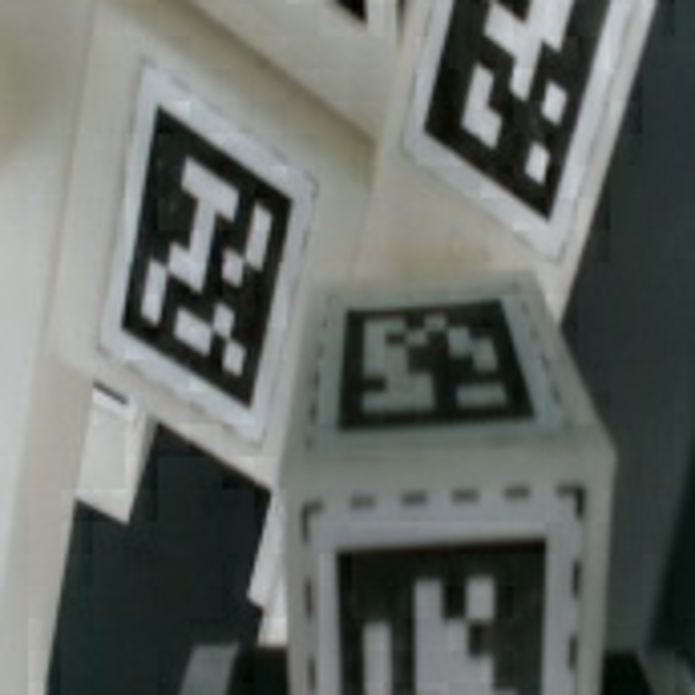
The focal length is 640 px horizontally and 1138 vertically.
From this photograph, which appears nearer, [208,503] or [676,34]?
[676,34]

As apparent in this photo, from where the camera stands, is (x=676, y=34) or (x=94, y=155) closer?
(x=94, y=155)

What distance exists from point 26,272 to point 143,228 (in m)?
0.02

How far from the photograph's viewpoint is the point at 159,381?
0.10m

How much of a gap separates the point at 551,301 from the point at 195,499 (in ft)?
0.49

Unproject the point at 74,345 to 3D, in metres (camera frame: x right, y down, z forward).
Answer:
(-0.040, 0.000, 0.097)

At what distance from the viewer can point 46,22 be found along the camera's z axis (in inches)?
3.45

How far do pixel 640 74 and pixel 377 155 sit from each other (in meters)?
0.13

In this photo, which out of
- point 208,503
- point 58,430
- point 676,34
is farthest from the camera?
point 208,503

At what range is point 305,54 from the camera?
0.10 meters

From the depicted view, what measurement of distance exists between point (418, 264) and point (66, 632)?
0.18 m

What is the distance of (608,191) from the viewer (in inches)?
7.41

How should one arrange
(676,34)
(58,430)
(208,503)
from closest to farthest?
(58,430), (676,34), (208,503)

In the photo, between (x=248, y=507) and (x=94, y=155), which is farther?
(x=248, y=507)

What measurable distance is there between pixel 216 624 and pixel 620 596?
140 mm

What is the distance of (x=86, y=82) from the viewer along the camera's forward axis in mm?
89

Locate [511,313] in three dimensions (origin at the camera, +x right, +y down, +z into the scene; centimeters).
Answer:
(1.9, -0.2, 7.2)

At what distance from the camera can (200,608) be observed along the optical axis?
22.4 cm

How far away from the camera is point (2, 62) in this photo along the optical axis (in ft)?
0.29

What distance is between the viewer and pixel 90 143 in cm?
9.1

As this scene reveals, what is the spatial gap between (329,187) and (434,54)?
0.059ft

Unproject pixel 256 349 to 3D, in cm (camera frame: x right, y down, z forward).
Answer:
(-1.3, 0.0, 9.6)

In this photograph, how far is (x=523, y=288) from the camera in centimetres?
7.8
